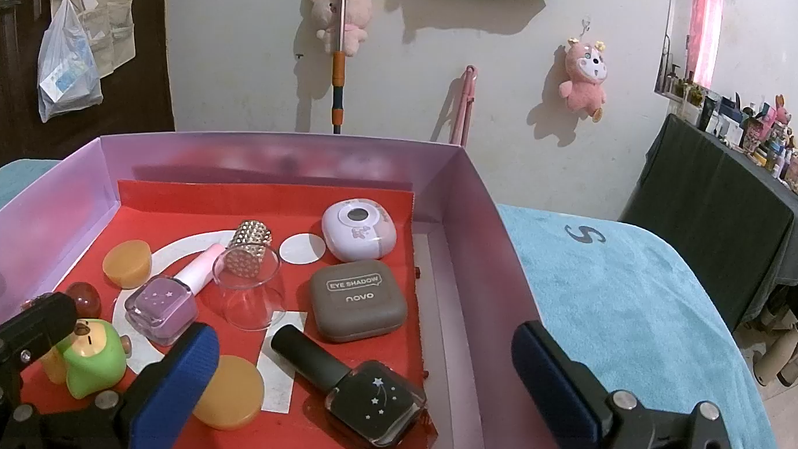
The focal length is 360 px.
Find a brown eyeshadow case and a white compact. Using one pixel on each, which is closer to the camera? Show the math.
Brown eyeshadow case: pixel (358, 300), depth ≈ 18.3 cm
White compact: pixel (358, 229), depth ≈ 22.3 cm
Comparison: 18.3 < 22.3
Closer to the camera: brown eyeshadow case
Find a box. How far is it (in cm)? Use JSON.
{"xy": [485, 226], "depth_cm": 18.4}
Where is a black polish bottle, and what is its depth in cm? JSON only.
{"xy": [363, 391], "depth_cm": 13.7}
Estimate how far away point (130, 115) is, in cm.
96.4
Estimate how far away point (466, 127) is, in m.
1.049
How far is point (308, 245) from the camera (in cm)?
24.6
